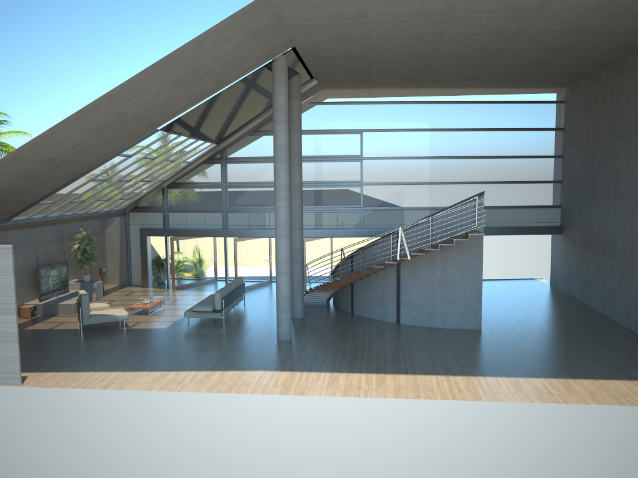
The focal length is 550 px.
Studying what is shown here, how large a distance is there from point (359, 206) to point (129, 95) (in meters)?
10.4

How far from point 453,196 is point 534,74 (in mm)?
4874

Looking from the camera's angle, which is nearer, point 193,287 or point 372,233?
point 372,233

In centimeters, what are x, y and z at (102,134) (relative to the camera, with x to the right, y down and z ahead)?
(-466, -226, 1190)

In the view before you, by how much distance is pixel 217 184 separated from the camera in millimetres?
20096

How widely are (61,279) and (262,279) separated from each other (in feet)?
23.0

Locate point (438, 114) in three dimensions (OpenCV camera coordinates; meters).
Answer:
(4.19, -4.39, 19.42)

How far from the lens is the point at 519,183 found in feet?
64.7

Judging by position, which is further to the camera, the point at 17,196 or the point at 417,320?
the point at 417,320

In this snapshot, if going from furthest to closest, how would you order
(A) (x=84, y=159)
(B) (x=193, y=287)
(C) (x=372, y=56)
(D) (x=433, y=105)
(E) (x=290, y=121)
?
1. (B) (x=193, y=287)
2. (D) (x=433, y=105)
3. (E) (x=290, y=121)
4. (C) (x=372, y=56)
5. (A) (x=84, y=159)

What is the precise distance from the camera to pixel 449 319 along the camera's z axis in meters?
14.6

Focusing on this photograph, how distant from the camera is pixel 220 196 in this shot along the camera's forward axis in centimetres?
2019

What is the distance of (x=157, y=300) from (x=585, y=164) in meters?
14.3

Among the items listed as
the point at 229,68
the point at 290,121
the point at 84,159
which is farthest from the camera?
the point at 290,121

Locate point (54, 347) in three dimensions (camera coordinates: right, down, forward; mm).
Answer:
(-6380, 2623, 13329)

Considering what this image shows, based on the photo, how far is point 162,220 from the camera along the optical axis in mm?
20861

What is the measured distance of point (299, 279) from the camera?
628 inches

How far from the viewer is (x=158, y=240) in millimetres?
39374

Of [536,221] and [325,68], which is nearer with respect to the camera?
[325,68]

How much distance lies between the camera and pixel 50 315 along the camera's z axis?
1663 cm

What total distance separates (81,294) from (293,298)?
5720 millimetres

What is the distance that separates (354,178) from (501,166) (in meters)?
5.27

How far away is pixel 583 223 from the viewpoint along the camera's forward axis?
17753 millimetres
